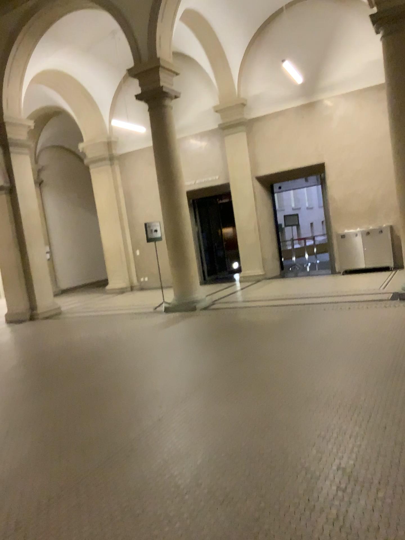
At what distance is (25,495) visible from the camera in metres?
2.70

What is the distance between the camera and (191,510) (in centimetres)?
234

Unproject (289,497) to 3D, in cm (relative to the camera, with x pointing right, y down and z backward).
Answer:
(45, 120, -232)

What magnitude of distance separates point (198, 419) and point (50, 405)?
5.26 feet

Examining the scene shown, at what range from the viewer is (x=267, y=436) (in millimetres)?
3016

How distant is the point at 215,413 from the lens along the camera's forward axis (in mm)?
3508

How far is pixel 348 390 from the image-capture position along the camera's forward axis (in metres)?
3.60

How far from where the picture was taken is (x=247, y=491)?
2.43m

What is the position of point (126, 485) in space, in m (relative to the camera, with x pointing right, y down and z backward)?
(-0.44, 1.30, -2.66)

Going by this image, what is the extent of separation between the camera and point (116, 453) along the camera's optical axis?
3074mm

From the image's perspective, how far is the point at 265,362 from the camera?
4582mm

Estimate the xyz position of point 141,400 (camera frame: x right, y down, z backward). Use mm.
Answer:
(-532, 1208, -3988)

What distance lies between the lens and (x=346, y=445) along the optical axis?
2.78m

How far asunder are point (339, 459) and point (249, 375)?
5.57ft
